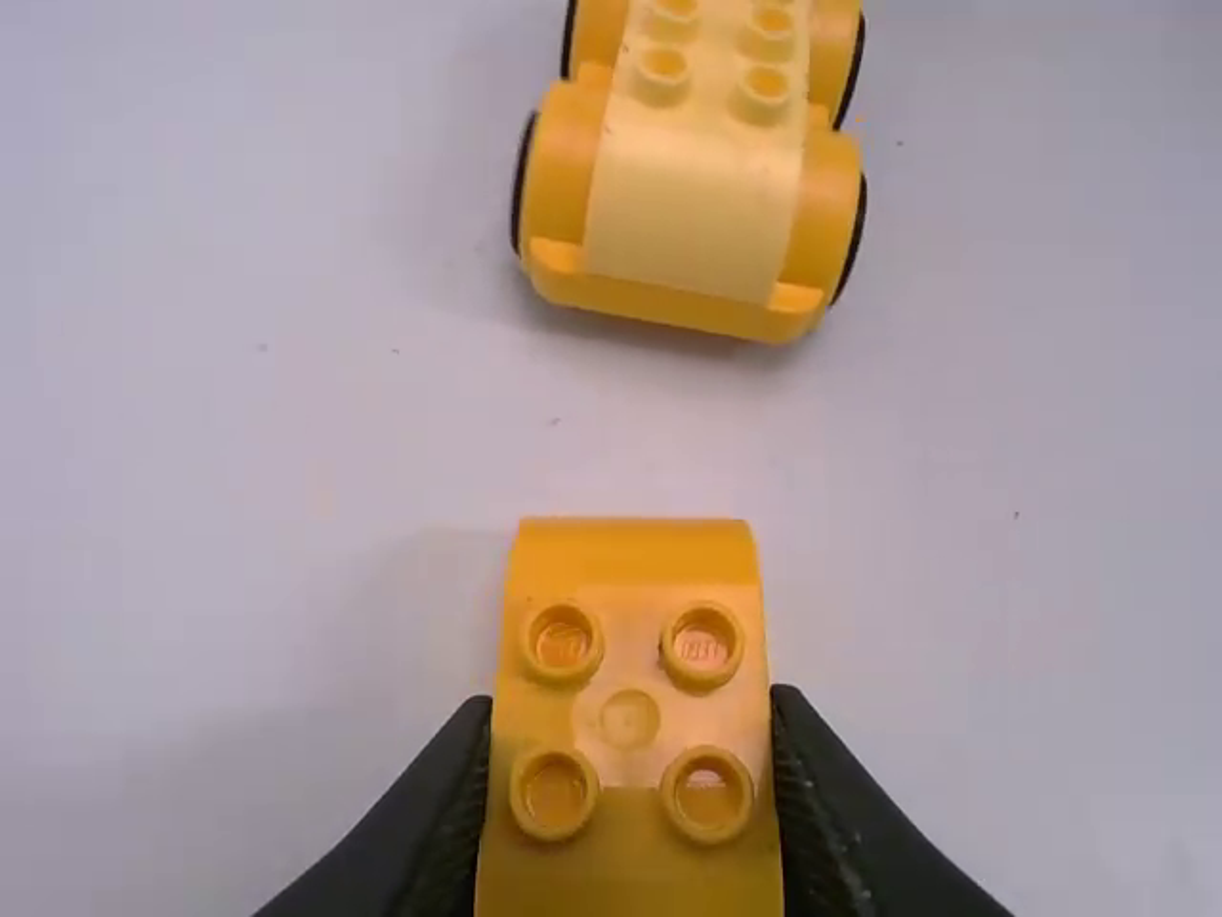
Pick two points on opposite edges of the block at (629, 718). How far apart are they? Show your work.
True size: about 3.1 cm
Edges: (493, 718), (768, 718)
Apparent size = 768 - 493 = 275 px
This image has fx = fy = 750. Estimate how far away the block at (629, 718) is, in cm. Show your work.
Depth = focal length * true size / apparent size = 750 * 3.1 / 275 = 8.5 cm
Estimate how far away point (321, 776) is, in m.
0.11
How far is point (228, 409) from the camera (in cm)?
12.9
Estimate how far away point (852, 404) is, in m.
0.14
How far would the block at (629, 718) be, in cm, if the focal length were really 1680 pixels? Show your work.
Depth = focal length * true size / apparent size = 1680 * 3.1 / 275 = 18.9 cm
